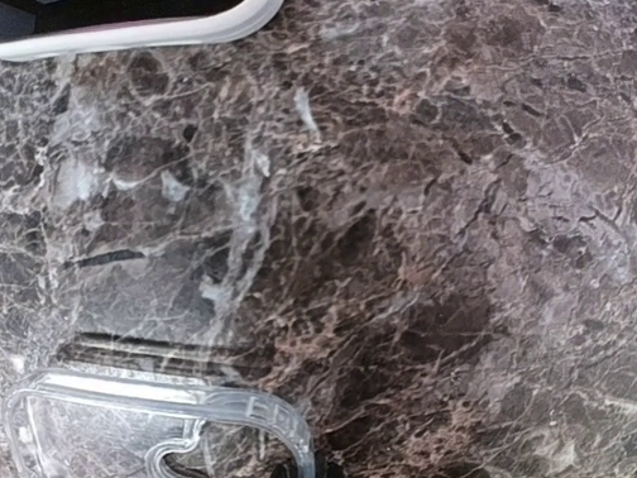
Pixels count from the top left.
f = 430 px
What's the as-the-crow-flies distance from the spot at (27,24) to the spot at (191,53) (centimetres)? No need to be exact. Spell it out.
Answer: Four centimetres.
Give me the depth of the spot at (588,444). Give it in centimetres. No need to be exact. Spell it out.
Answer: Nine centimetres.
How far from the camera would you say the spot at (176,238) is (centimetres)? No need to be exact. Spell it out.
Answer: Nine centimetres.
The spot at (588,444) from the spot at (60,363), distance (centimetres)? No need to be exact. Spell it out.
Answer: Fourteen centimetres.
